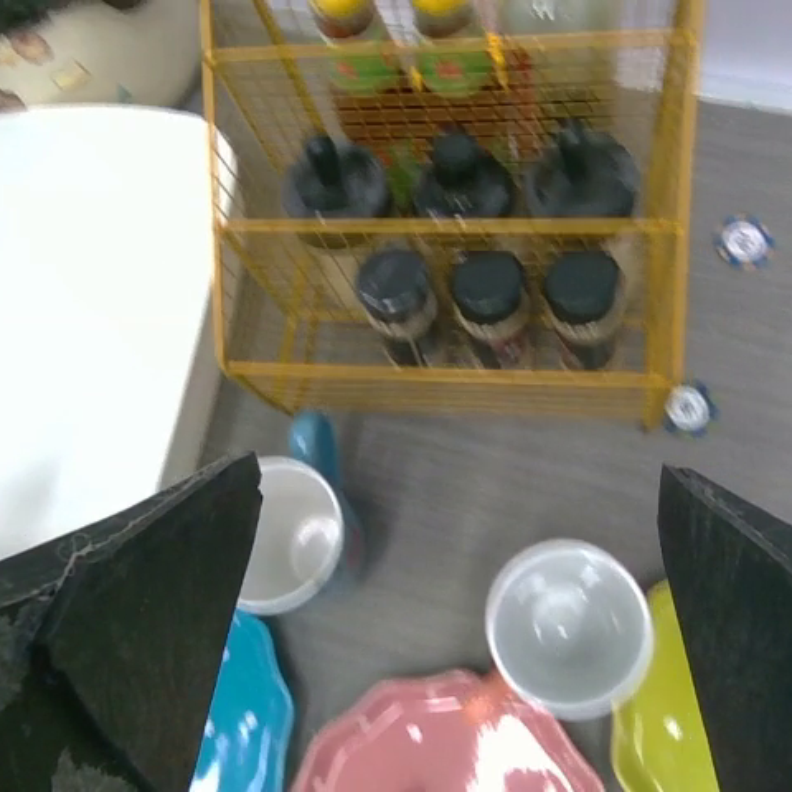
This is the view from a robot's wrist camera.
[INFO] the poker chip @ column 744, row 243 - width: 4.2 cm.
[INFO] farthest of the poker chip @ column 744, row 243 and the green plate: The poker chip.
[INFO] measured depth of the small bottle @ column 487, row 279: 37.6 cm.
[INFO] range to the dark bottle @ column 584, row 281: 36.8 cm.
